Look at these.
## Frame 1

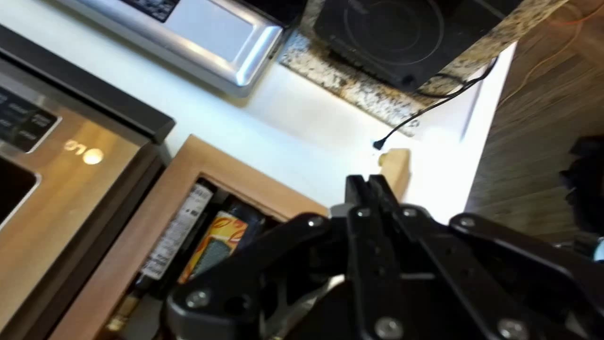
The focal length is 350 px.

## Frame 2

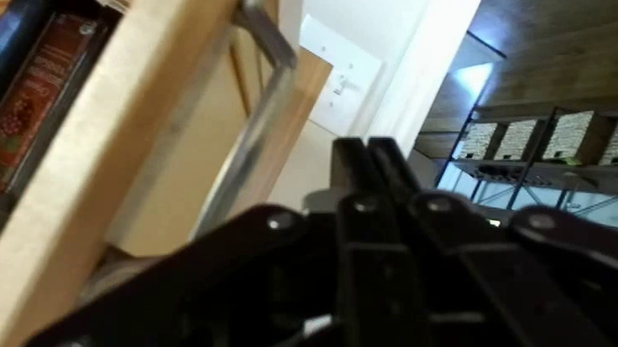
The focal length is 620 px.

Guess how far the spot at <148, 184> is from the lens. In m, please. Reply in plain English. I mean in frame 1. 0.47 m.
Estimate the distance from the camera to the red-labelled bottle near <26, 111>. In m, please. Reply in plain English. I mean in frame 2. 0.47 m or so.
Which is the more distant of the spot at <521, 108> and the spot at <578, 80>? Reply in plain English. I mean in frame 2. The spot at <521, 108> is deeper.
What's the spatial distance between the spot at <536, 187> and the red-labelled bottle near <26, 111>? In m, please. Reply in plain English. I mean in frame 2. I get 4.22 m.
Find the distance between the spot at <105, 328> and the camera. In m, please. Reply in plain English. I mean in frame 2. Its depth is about 0.09 m.
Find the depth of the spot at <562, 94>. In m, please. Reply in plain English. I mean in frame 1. Estimated at 1.89 m.
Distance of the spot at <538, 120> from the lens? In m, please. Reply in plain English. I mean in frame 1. About 2.12 m.
